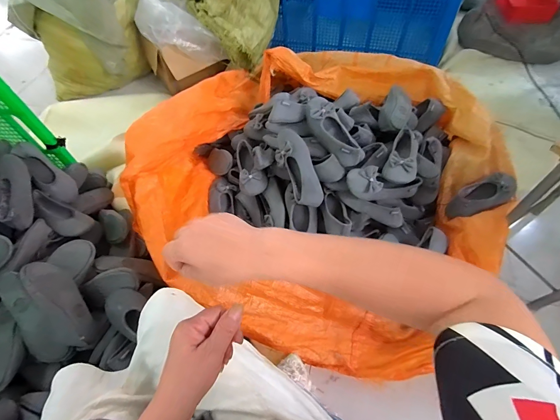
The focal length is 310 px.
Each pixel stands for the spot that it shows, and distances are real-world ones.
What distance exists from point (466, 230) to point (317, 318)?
51.3cm

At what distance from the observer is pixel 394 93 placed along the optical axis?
1091mm

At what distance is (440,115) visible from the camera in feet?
3.73

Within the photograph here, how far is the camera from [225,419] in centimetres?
45.9

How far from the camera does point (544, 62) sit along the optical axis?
1694 mm

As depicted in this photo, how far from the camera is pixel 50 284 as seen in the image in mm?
747

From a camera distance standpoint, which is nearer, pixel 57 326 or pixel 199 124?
pixel 57 326

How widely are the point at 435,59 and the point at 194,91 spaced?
1257 mm

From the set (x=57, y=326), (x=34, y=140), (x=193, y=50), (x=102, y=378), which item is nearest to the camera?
(x=102, y=378)

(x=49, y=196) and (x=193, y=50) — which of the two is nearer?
(x=49, y=196)

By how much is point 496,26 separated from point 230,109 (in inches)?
69.10

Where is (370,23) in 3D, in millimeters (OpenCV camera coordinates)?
(445, -919, 1513)

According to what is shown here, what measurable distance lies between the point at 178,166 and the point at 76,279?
0.51 meters

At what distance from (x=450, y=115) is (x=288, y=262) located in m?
1.13

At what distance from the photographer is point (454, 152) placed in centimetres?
106.6

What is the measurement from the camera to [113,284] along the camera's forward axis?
31.93 inches

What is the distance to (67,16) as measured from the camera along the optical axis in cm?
124.7

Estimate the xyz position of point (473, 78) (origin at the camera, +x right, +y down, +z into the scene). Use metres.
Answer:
(1.043, -0.711, 1.655)

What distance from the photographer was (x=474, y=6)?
73.22 inches

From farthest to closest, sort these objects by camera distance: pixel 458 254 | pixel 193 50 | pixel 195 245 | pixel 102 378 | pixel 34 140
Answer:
pixel 193 50, pixel 34 140, pixel 458 254, pixel 102 378, pixel 195 245

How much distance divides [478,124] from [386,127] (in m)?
0.30

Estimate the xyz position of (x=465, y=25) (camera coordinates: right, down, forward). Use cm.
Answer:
(110.7, -110.0, 182.8)
